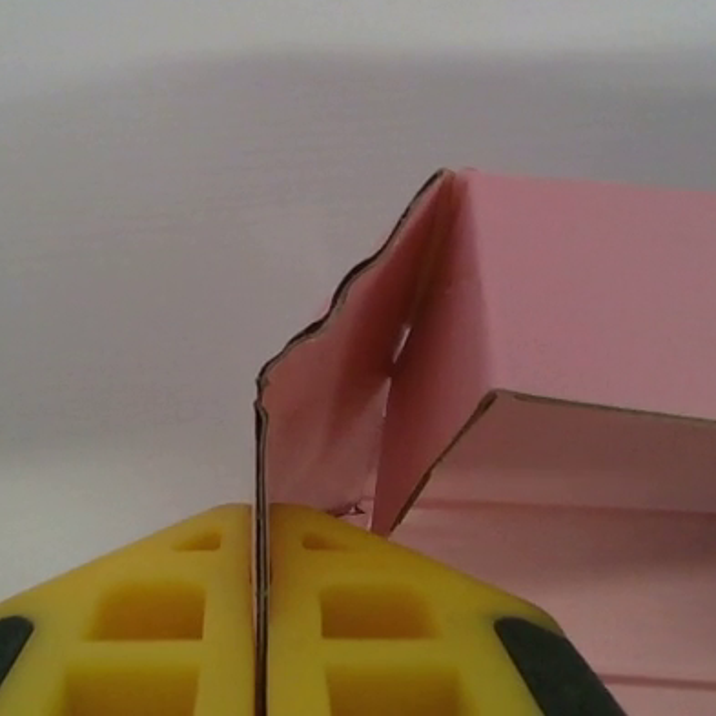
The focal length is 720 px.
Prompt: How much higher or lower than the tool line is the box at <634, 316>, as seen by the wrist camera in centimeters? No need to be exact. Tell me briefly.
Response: Shift 3 cm up to line up.

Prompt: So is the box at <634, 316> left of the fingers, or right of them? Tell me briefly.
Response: I'm going with right.

